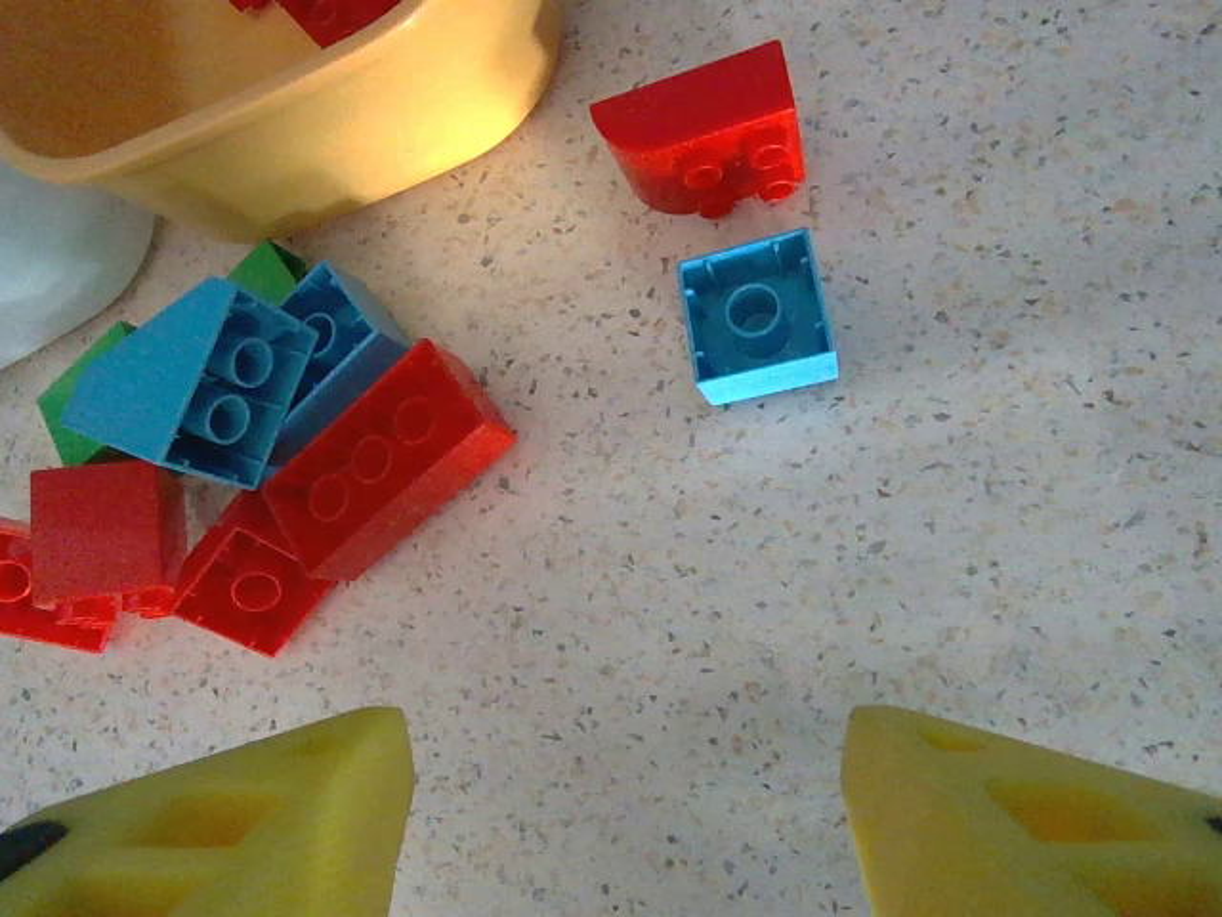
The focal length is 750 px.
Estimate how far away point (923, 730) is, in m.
0.081
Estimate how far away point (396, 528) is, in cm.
20.2
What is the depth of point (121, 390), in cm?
18.3
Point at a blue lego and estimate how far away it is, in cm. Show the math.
Location: (753, 297)
Opposite edges: (740, 247), (772, 392)
Size in pixels = √((772 - 740)² + (392 - 247)²) = 148 px
True size ≈ 3.5 cm
Depth = focal length · true size / size in pixels = 750 · 3.5 / 148 = 17.7 cm
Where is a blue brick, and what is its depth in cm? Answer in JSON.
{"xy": [363, 342], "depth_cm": 20.2}
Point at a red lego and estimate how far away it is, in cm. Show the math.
Location: (707, 138)
Opposite edges: (624, 173), (795, 113)
Size in pixels = √((795 - 624)² + (173 - 113)²) = 181 px
True size ≈ 4.5 cm
Depth = focal length · true size / size in pixels = 750 · 4.5 / 181 = 18.6 cm
